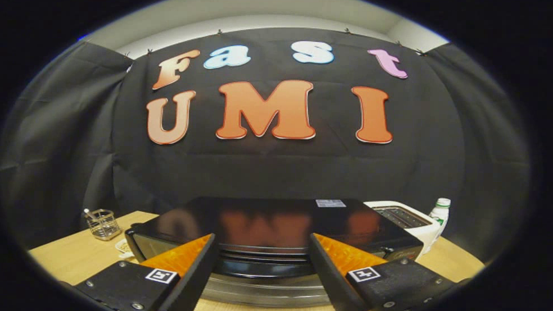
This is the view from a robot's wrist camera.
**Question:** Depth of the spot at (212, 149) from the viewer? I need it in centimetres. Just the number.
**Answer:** 74.3

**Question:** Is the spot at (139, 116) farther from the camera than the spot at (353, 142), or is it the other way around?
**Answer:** spot at (139, 116)

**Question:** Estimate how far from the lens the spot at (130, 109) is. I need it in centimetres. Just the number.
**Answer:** 77.2

